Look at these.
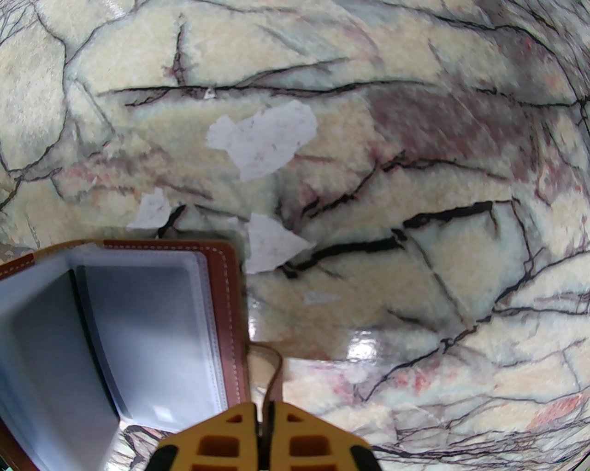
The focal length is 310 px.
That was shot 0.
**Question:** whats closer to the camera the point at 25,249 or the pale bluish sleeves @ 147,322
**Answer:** the pale bluish sleeves @ 147,322

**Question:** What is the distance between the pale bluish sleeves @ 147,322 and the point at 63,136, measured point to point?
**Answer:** 9.2 centimeters or so.

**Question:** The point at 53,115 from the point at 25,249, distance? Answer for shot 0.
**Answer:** It's about 7.6 centimeters.

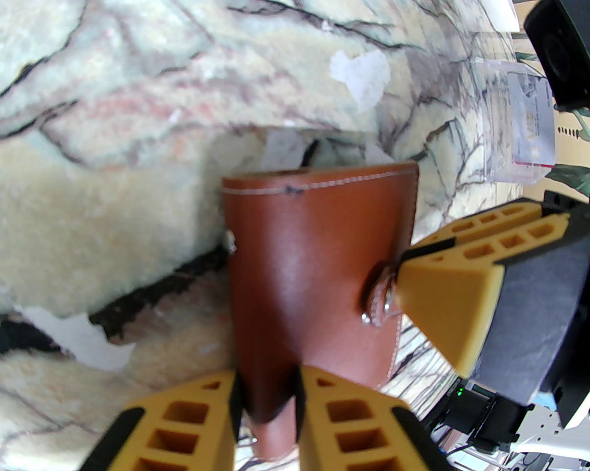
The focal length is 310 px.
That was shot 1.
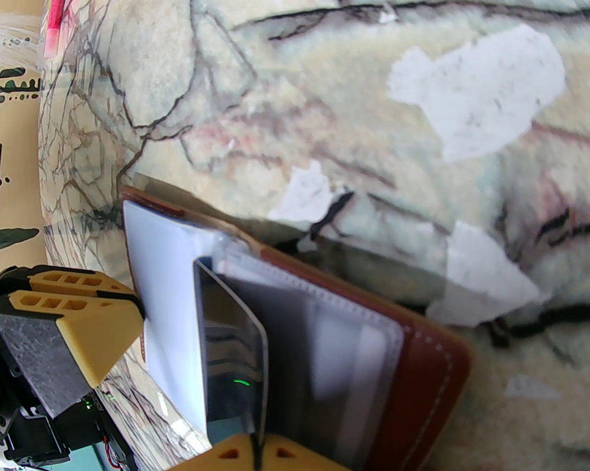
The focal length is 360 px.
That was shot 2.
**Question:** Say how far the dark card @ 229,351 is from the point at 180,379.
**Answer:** Looks like 4.8 centimeters.

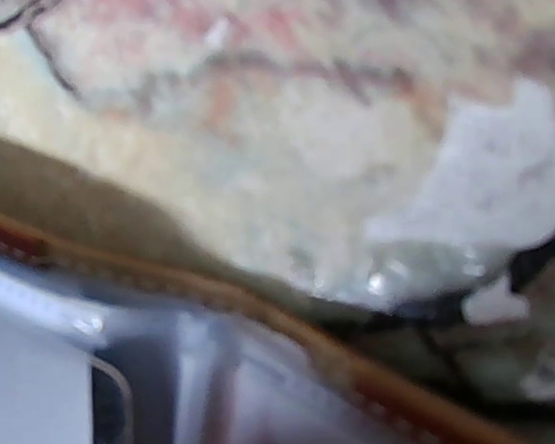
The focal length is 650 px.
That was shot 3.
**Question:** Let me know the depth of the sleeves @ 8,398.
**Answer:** Around 8.4 centimeters.

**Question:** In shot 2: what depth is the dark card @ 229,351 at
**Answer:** That's 10.6 centimeters.

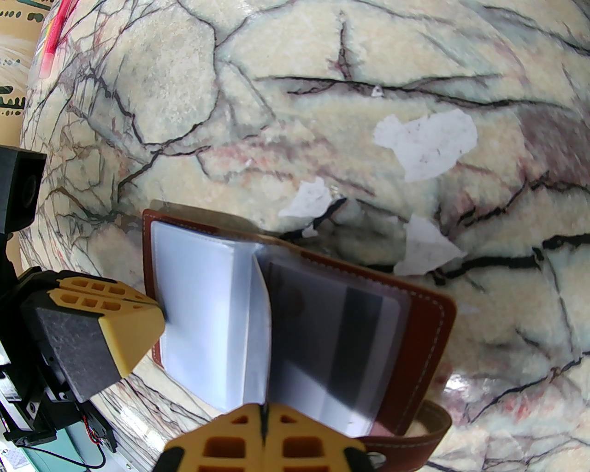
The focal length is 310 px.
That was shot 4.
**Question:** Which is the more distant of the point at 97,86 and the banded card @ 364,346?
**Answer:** The more distant is the point at 97,86.

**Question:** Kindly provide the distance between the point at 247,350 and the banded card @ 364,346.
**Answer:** My estimate is 5.2 centimeters.

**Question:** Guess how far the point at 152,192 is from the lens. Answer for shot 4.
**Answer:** 16.6 centimeters or so.

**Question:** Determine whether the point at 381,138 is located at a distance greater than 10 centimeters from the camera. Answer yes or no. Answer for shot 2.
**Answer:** No

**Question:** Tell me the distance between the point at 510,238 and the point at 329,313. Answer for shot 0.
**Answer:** Around 7.6 centimeters, point to point.

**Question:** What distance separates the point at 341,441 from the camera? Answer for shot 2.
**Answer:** The camera is 7.6 centimeters from the point at 341,441.

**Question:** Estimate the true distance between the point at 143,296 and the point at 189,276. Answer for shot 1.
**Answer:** About 1.3 centimeters, straight-line.

